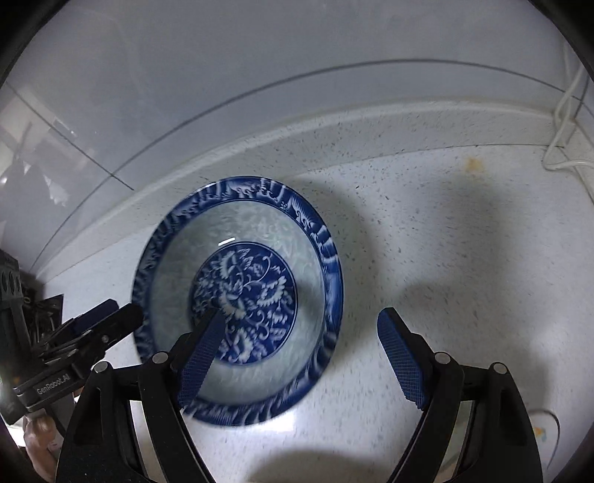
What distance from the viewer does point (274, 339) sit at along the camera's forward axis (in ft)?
0.452

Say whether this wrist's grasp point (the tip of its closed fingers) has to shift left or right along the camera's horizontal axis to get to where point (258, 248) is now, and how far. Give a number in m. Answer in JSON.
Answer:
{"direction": "left", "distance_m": 0.029}

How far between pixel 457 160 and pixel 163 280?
0.267 metres

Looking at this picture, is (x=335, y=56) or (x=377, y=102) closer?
(x=335, y=56)

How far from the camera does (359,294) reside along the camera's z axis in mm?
146

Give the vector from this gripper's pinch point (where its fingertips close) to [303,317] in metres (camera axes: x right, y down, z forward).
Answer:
(0.002, 0.005, 0.006)

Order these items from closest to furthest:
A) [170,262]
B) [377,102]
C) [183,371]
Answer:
[183,371]
[377,102]
[170,262]

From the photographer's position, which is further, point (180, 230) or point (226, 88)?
point (180, 230)

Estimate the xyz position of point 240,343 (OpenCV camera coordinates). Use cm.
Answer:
(-3.9, 6.4, 14.3)

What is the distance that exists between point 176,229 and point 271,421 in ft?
0.539

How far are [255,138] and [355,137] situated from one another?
8.1cm

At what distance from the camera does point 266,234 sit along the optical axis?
15.5 centimetres

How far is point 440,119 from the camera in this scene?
0.448 ft

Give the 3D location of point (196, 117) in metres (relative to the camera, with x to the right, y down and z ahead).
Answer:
(-0.079, -0.103, 0.143)

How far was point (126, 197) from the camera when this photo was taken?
21.4cm

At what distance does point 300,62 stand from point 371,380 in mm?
211

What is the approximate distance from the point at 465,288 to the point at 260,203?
0.153 m

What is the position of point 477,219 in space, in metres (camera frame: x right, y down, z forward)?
(0.139, -0.024, 0.133)

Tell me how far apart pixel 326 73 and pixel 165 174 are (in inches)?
6.82

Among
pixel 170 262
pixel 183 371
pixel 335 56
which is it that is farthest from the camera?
pixel 170 262

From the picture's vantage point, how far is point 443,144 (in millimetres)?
158

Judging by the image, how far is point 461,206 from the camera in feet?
0.463

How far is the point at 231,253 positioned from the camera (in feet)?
0.541

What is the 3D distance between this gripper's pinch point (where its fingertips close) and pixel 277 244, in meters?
0.048

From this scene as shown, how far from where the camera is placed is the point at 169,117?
0.451 ft

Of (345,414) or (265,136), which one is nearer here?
(345,414)

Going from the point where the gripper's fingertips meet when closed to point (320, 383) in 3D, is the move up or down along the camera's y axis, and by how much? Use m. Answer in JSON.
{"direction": "down", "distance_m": 0.053}
